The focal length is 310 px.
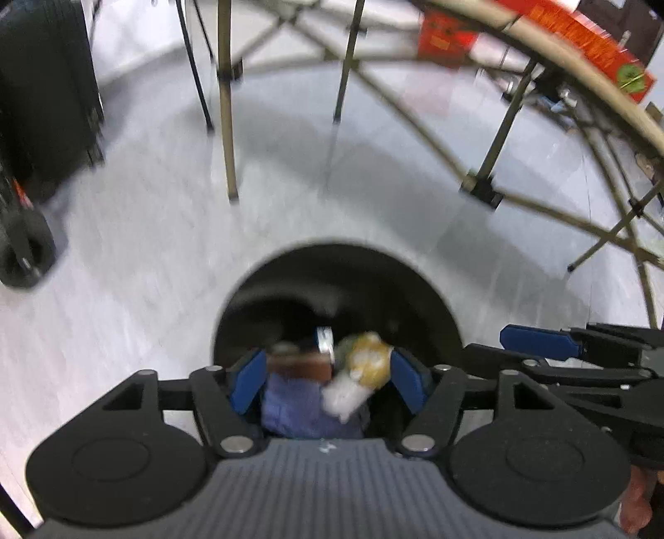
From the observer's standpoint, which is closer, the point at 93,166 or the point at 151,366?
the point at 151,366

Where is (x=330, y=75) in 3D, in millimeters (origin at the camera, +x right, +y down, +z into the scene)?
(14, -749, 973)

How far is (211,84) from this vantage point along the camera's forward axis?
880 millimetres

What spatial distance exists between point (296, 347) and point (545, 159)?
1205mm

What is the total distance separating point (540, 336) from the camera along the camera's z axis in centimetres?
16.2

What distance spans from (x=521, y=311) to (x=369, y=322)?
45.1 centimetres

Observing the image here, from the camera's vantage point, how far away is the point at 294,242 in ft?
2.03

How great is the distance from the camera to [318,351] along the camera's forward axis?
455mm

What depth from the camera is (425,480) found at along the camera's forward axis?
4.8 cm

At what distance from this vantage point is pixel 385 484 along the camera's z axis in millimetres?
48

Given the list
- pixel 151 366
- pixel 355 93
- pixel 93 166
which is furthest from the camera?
pixel 355 93

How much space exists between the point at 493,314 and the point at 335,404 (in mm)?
427

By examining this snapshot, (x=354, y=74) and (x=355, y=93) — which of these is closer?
(x=354, y=74)

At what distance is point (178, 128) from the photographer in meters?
0.75

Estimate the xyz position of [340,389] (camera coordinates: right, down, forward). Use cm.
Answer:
(1.6, 13.8, 36.6)

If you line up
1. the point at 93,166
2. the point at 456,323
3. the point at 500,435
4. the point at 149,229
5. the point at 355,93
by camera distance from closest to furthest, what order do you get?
the point at 500,435
the point at 456,323
the point at 149,229
the point at 93,166
the point at 355,93

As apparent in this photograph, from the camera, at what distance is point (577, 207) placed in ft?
2.81

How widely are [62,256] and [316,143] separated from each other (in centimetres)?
70.7

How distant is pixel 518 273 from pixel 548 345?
0.60 metres

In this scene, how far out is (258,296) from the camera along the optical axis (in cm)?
30.6

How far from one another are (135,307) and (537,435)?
617mm

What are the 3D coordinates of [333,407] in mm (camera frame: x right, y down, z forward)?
(8, 163, 368)

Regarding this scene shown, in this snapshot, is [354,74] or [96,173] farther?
[96,173]
